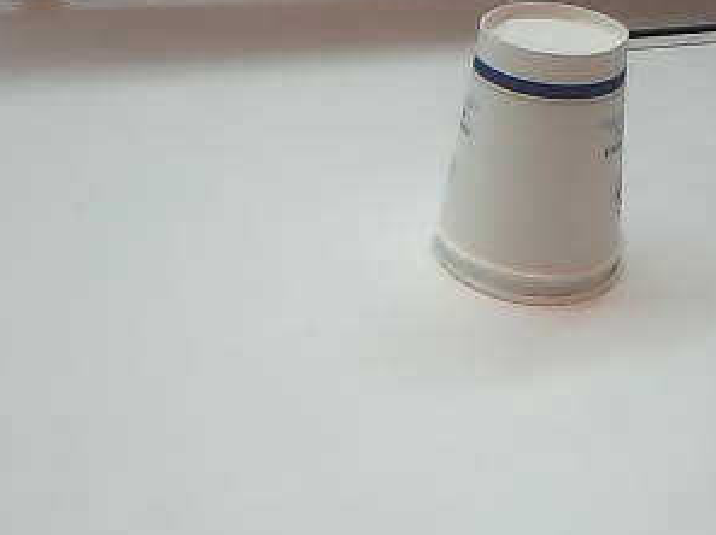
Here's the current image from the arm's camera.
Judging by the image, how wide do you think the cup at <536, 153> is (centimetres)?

6.2 cm

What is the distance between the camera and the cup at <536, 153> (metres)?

0.387 m

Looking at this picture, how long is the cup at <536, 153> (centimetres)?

11.1 cm

